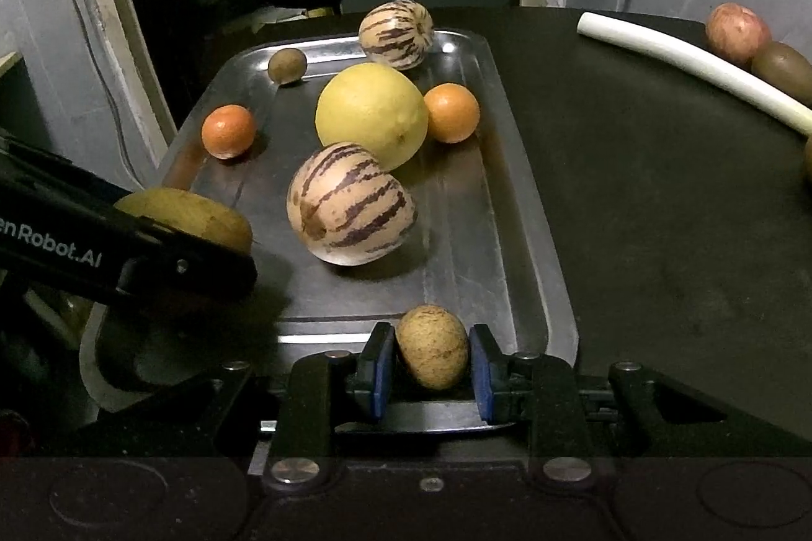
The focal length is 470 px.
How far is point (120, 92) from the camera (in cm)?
70.3
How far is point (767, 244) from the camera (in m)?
0.207
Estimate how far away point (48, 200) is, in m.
0.080
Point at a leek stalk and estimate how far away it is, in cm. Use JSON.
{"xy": [700, 64], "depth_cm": 31.6}
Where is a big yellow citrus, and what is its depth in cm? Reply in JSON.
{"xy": [373, 114], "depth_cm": 21.2}
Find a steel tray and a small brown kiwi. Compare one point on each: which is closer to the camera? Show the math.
Steel tray: at (489, 195), depth ≈ 23.5 cm
Small brown kiwi: at (432, 347), depth ≈ 13.7 cm
Compare the depths: 13.7 < 23.5
Closer to the camera: small brown kiwi
